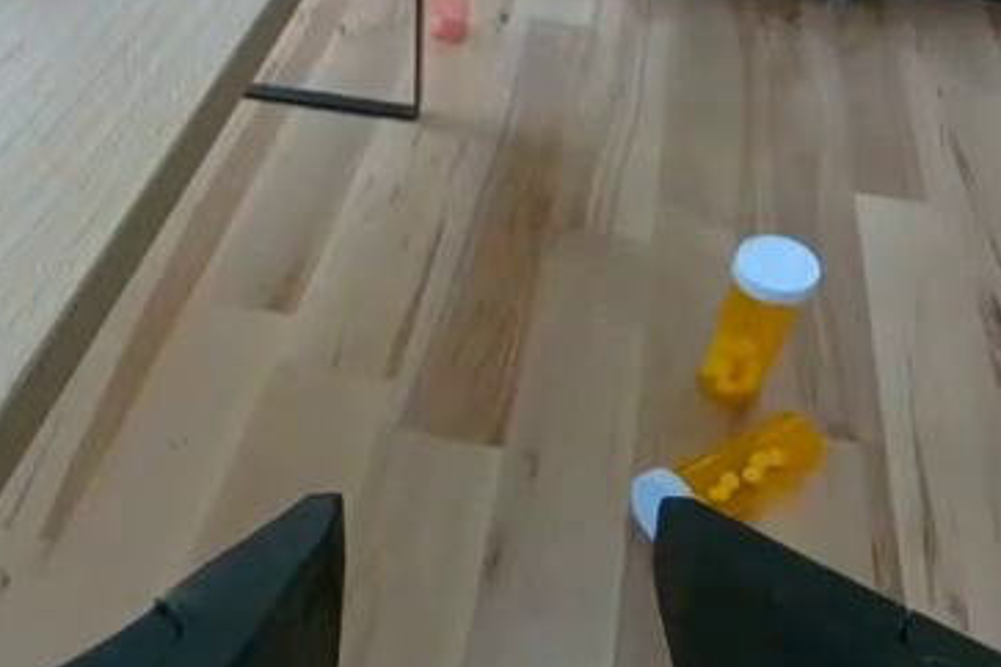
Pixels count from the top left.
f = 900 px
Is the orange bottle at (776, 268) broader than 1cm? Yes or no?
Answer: yes
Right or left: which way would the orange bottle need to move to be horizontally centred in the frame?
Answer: left
